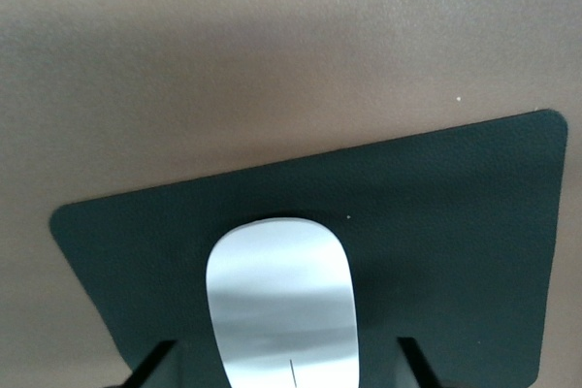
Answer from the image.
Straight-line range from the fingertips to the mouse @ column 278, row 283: 3.6 centimetres.
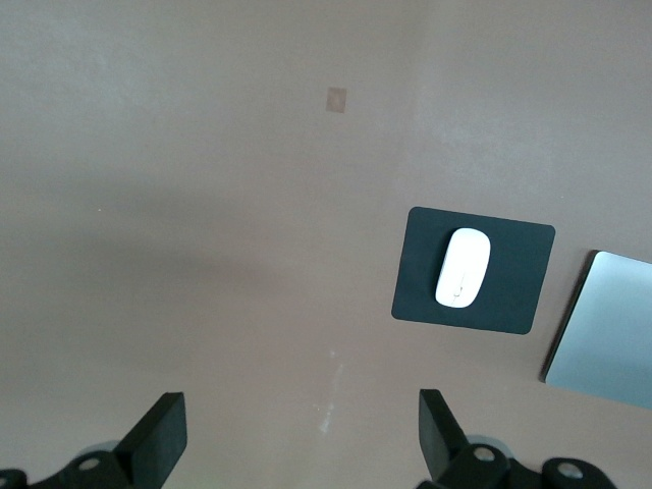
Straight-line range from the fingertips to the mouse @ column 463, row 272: 41.4 centimetres.
